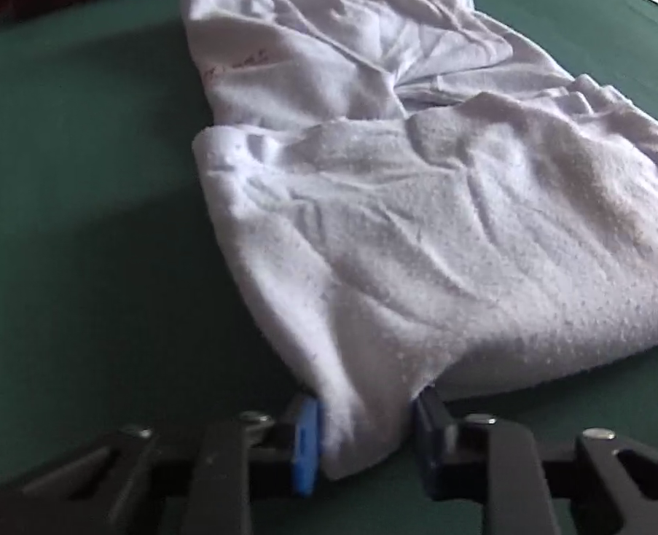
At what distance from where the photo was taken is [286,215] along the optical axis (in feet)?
0.626

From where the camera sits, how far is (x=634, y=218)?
18.8 cm

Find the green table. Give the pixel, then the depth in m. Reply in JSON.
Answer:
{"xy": [26, 217], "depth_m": 0.249}

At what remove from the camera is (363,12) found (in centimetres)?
36.2

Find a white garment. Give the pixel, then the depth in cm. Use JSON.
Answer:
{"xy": [427, 188], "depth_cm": 20.2}

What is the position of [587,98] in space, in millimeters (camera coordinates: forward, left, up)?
(273, -145, 96)

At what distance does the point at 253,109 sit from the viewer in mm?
281

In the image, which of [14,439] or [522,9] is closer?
[14,439]

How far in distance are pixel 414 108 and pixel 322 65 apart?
0.198 ft

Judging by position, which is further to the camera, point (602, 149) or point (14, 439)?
point (602, 149)

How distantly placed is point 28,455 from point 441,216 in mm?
170

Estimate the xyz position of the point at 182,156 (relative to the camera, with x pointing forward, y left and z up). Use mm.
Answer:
(281, 79, 59)

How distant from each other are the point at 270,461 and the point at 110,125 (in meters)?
0.275

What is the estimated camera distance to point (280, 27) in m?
0.326

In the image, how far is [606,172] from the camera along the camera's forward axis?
8.12 inches

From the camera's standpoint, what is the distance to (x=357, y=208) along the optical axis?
0.633ft

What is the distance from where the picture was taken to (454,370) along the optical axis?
15.6cm

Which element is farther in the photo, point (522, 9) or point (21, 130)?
point (522, 9)

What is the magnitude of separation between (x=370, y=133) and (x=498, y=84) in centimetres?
12.6
